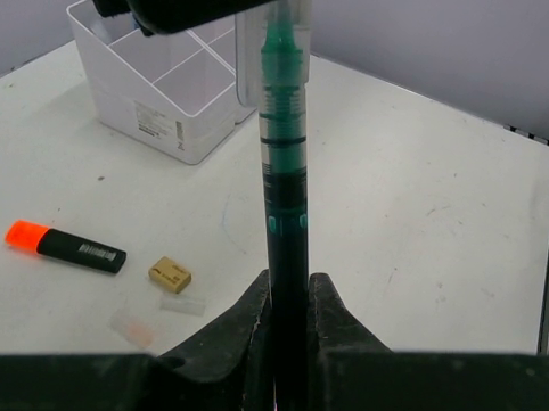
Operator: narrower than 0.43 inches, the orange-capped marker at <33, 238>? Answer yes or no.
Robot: no
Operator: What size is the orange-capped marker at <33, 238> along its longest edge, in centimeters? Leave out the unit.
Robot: 10.9
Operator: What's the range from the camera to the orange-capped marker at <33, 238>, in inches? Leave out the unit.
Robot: 15.9
